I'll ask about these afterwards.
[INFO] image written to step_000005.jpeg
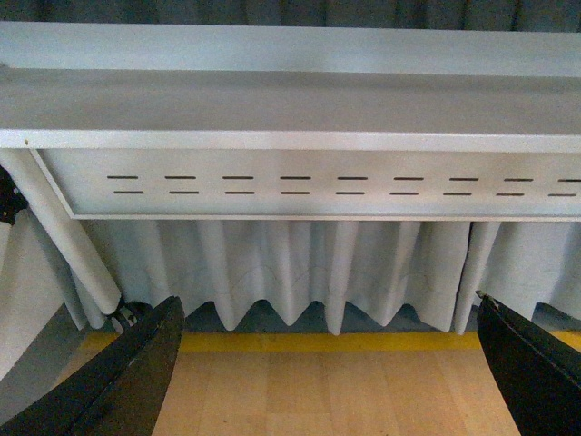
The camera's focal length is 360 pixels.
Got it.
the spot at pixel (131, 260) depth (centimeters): 74.5
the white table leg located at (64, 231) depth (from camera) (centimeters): 57.3
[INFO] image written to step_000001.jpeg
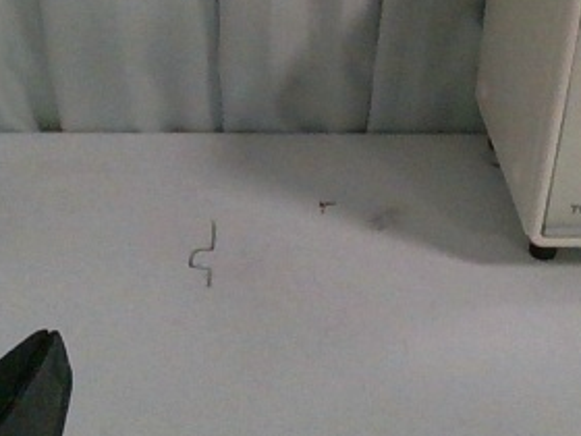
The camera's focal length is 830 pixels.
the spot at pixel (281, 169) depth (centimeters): 62.6
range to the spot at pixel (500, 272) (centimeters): 52.6
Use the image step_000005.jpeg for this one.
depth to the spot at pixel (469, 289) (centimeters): 73.5
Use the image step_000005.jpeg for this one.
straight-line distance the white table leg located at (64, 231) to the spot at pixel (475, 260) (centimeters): 73.6
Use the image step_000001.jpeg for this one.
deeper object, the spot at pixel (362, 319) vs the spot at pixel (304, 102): spot at pixel (304, 102)
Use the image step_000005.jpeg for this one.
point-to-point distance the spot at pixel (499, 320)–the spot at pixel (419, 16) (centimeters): 56.9
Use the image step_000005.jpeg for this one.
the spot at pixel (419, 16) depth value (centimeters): 53.0
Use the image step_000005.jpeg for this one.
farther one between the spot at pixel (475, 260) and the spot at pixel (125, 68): spot at pixel (475, 260)
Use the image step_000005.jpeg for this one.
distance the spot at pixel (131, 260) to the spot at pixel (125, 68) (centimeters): 38.8
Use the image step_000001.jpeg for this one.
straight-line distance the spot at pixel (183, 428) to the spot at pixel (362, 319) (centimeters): 12.6
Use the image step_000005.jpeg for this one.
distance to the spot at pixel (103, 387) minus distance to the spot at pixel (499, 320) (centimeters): -2.2
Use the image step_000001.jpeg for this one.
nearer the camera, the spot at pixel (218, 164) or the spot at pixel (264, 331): spot at pixel (264, 331)
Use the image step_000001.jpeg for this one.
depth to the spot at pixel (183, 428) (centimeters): 42.3
